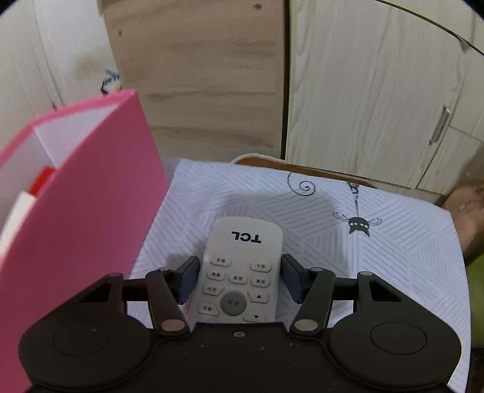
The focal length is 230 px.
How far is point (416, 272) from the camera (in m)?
0.147
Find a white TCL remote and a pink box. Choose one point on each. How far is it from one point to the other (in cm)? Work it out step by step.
White TCL remote: pixel (237, 284), depth ≈ 12.3 cm
Pink box: pixel (86, 225), depth ≈ 12.0 cm
Gap across the image ≈ 10.2 cm
Depth gap = 12.3 - 12.0 = 0.3 cm
Straight-line distance = √(gap across the image² + depth gap²) = √(10.2² + 0.3²) = 10.2 cm
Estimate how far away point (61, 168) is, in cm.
9.5
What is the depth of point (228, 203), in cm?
21.4
